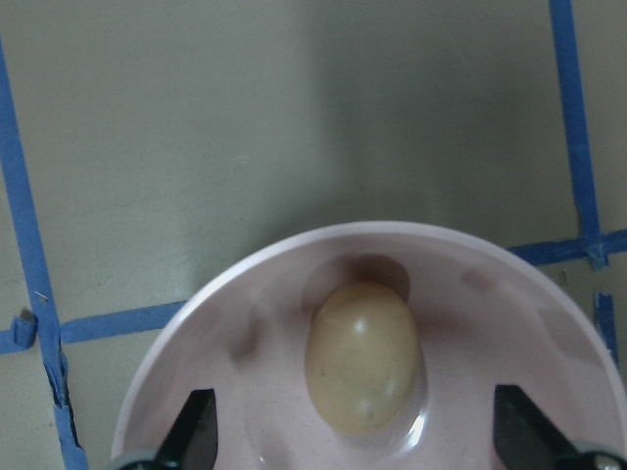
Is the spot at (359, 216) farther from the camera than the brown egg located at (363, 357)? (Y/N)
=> Y.
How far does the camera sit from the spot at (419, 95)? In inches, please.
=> Approx. 7.5 inches.
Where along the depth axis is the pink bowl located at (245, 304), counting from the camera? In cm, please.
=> Approx. 17.0 centimetres.
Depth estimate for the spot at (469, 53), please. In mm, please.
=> Approx. 191 millimetres.
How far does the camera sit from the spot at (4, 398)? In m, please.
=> Approx. 0.190 metres.
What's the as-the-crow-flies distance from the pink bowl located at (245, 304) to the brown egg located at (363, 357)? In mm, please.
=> Approx. 48 millimetres.
